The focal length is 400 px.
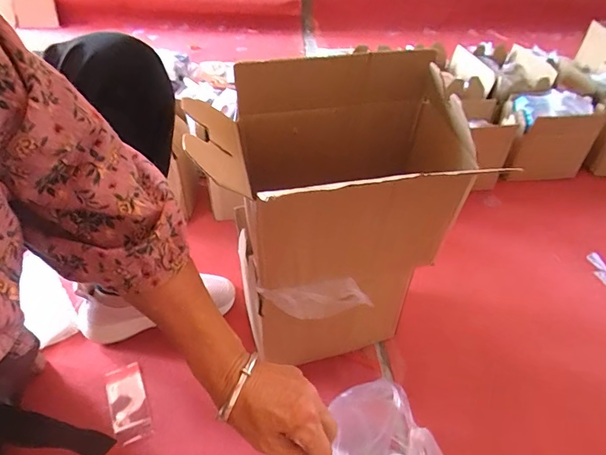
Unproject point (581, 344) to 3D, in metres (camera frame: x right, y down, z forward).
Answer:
(0.486, 0.204, 0.707)

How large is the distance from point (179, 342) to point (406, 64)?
0.360 meters

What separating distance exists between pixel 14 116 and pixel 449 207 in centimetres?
38.2

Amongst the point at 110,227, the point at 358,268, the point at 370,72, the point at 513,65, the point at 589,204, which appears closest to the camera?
the point at 110,227

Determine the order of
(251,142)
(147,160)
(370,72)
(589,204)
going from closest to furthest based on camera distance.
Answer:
1. (147,160)
2. (370,72)
3. (251,142)
4. (589,204)

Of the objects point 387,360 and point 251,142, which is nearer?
point 251,142

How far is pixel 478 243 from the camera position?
89.6 centimetres

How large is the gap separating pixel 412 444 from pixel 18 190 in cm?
43.6

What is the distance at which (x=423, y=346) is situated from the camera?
0.686 meters

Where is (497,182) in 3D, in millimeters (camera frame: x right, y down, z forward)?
(524, -122, 1087)

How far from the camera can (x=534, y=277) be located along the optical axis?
81.5 cm

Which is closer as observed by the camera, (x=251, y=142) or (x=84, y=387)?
(x=251, y=142)

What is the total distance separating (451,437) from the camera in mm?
590

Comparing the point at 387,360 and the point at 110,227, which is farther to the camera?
the point at 387,360

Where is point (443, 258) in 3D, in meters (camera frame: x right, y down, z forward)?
(0.298, 0.066, 0.854)

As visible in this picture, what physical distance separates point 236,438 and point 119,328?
0.876 ft

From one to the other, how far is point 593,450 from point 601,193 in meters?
0.757

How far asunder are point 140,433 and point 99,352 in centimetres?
15.8

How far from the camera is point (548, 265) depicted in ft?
2.823

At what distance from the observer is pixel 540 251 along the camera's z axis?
2.928ft

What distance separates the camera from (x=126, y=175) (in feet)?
0.973

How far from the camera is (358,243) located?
0.506 metres

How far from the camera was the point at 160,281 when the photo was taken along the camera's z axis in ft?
1.000
